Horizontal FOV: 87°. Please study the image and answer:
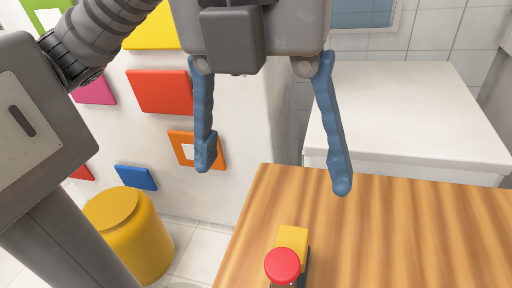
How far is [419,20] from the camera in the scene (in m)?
1.344

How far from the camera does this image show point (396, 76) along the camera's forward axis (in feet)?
3.704

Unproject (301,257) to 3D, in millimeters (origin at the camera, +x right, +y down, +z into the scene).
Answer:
(73, 182, 437)

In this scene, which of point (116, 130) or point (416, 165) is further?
point (116, 130)

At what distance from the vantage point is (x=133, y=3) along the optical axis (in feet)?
1.477

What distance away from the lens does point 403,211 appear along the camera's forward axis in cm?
57.6

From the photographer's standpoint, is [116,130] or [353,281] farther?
[116,130]

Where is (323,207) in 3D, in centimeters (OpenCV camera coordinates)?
(15.1, 14.2, 60.7)

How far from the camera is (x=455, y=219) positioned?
549 millimetres

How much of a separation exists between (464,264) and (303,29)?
0.546 meters

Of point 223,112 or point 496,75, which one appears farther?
point 496,75

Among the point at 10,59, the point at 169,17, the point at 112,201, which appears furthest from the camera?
the point at 112,201

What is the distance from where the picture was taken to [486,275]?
0.461m

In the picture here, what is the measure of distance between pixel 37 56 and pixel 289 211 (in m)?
0.567

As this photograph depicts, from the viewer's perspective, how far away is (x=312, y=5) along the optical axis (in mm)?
146

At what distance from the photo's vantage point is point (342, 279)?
482 mm

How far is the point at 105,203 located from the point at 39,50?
3.178 feet

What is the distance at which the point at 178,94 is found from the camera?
3.537 ft

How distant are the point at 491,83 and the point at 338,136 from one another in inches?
69.04

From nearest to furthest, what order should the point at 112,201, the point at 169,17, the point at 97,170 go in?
the point at 169,17 → the point at 112,201 → the point at 97,170

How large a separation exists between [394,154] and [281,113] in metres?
0.602

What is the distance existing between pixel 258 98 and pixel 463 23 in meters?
1.102

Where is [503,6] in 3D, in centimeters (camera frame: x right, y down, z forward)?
(111.4, -61.9, 122.3)
